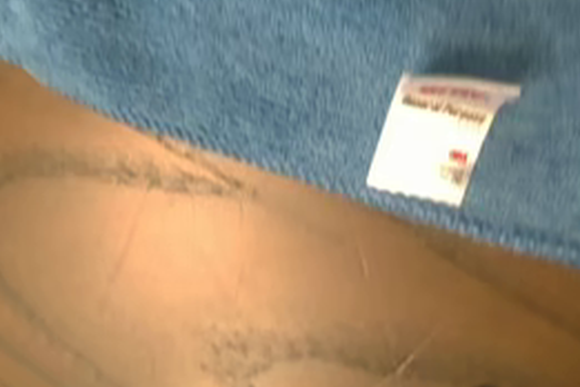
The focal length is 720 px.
<question>I'm wondering whether the small white tag at 445,105 is less wide than 0.05 metres. Write 1 for yes and 0 for no.</question>
<answer>1</answer>
